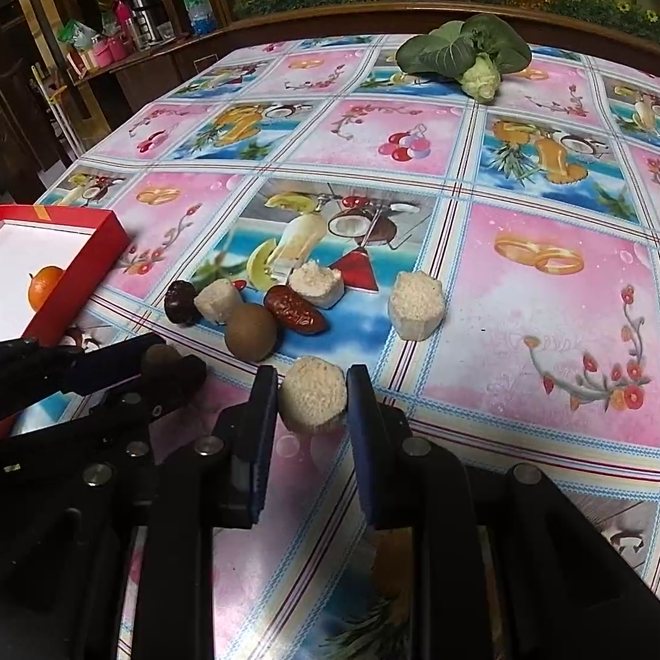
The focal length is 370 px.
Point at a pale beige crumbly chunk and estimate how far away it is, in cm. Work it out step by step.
Pixel: (315, 394)
Edge pixels: (313, 356), (313, 435)
Size in the image = 435 - 356 = 79 px
Actual size ≈ 2.6 cm
Distance = focal length × actual size / size in the image = 370 × 2.6 / 79 = 12.2 cm
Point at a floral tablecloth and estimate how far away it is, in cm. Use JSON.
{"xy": [553, 309], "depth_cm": 15.0}
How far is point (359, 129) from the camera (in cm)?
29.4
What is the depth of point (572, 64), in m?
0.30
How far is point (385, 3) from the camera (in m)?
0.90
